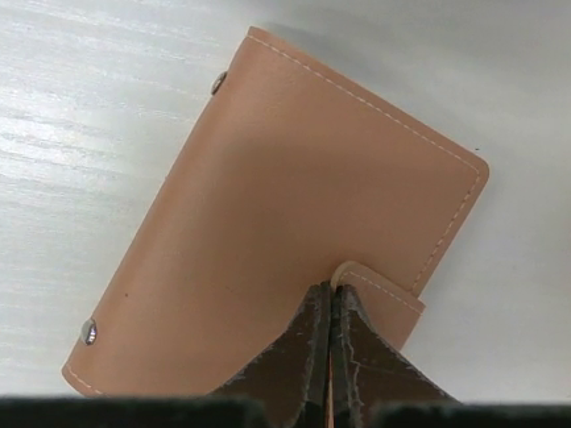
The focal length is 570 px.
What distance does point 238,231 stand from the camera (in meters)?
0.149

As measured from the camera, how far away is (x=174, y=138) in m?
0.152

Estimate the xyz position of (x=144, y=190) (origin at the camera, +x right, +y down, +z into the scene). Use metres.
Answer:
(-0.037, -0.006, 0.154)

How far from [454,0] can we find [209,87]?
70 mm

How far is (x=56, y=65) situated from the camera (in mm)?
143

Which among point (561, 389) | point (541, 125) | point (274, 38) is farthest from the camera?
point (561, 389)

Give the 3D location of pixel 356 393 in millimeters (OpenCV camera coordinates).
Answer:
(10, 25, 77)

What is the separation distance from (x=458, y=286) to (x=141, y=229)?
9.8cm

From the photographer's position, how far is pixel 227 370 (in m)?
0.157

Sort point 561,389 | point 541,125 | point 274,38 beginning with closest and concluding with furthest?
point 274,38 < point 541,125 < point 561,389

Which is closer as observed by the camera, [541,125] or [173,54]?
[173,54]

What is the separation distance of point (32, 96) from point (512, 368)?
0.170m

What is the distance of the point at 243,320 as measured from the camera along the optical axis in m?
0.155

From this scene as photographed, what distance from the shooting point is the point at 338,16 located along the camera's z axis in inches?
5.86

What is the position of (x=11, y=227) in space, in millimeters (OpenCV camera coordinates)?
(-70, 4, 152)

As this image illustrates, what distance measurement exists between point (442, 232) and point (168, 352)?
82 mm

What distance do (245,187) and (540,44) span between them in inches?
3.70

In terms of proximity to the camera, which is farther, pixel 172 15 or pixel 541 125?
pixel 541 125

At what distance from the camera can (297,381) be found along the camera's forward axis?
0.272 feet

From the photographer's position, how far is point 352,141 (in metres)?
0.146

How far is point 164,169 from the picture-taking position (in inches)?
6.05

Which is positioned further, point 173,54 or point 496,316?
point 496,316

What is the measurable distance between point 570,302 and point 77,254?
0.158m
